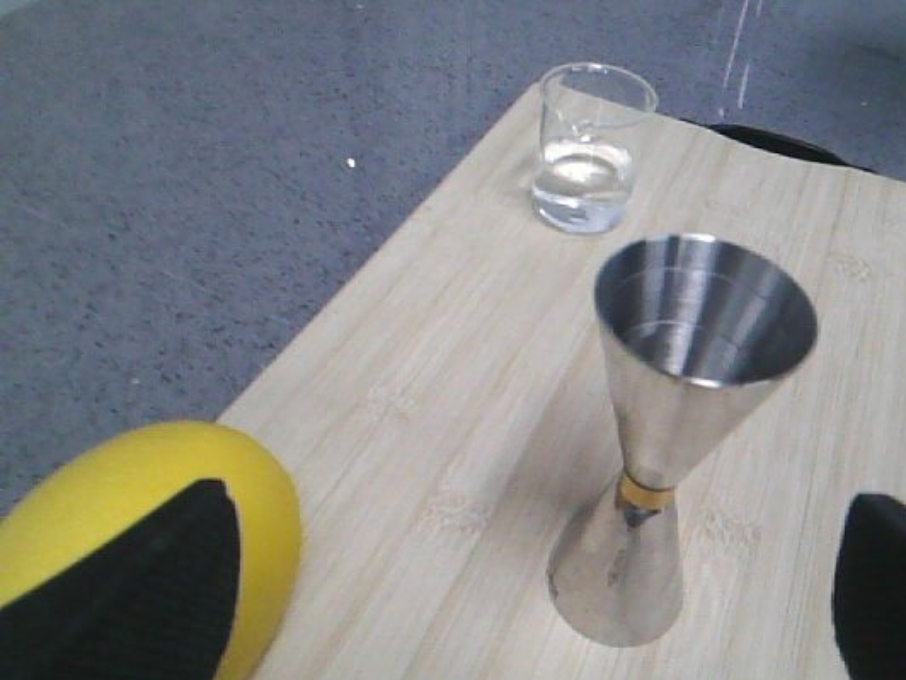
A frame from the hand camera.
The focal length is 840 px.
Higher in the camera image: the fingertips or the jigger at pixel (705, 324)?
The jigger at pixel (705, 324).
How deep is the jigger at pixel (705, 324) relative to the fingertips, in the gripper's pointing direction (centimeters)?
8.3 centimeters.
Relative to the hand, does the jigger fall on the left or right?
Right.
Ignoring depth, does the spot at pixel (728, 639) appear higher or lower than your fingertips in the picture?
Lower.
